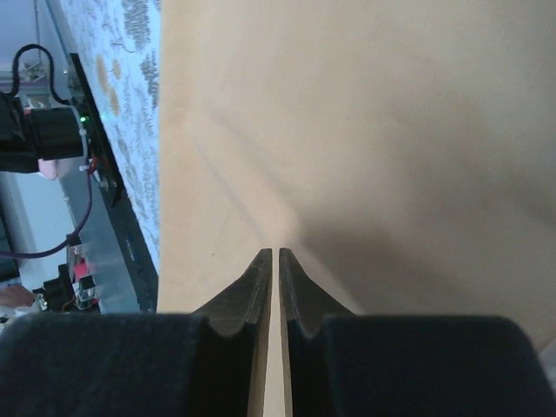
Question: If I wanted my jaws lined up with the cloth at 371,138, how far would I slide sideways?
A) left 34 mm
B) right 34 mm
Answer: B

